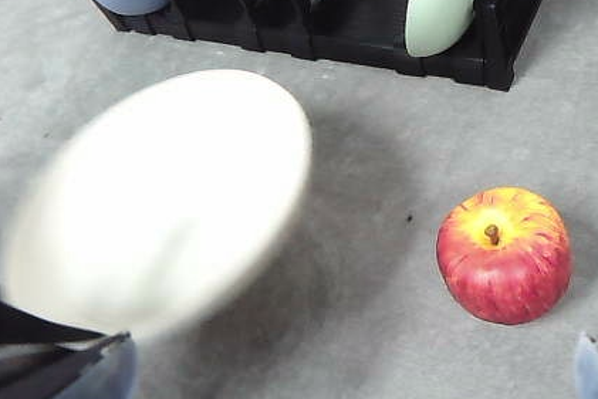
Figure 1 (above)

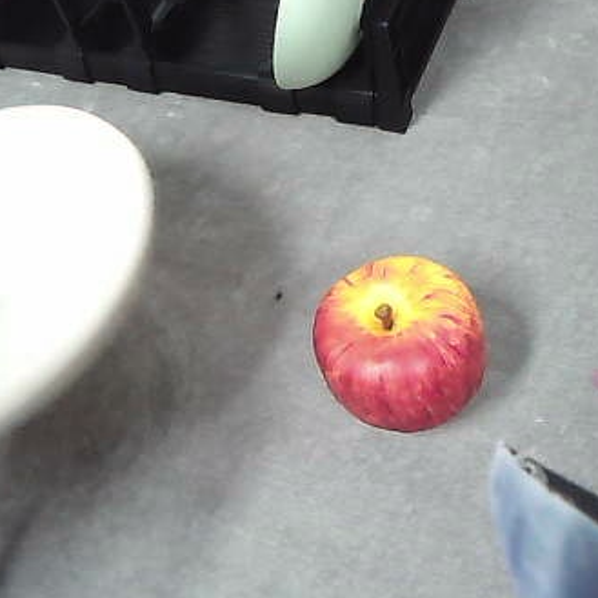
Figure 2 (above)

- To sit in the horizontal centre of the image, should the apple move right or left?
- Left
